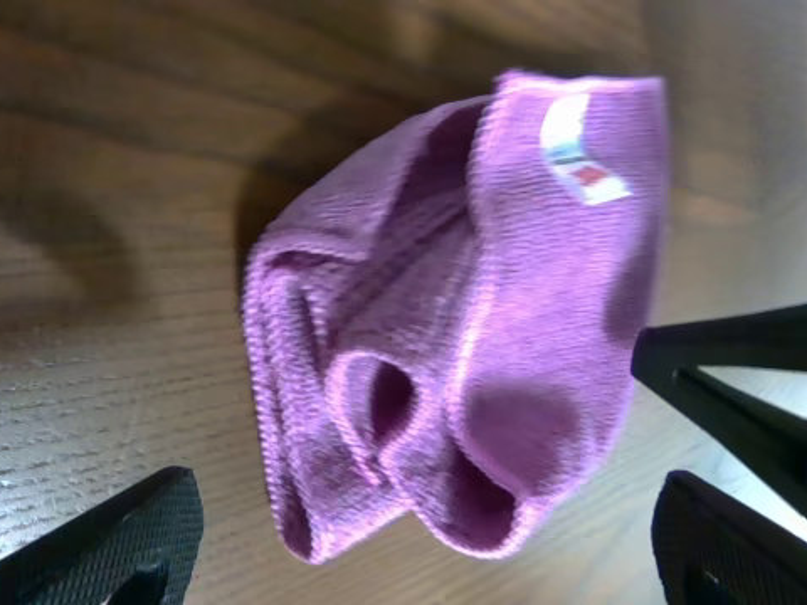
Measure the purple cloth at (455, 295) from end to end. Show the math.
Real span ≈ 11.8 cm
Endpoints: (455, 103), (455, 548)
Apparent span = 548 - 103 = 445 px
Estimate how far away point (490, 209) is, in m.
0.144
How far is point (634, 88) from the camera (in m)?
0.186
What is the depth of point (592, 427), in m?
0.188
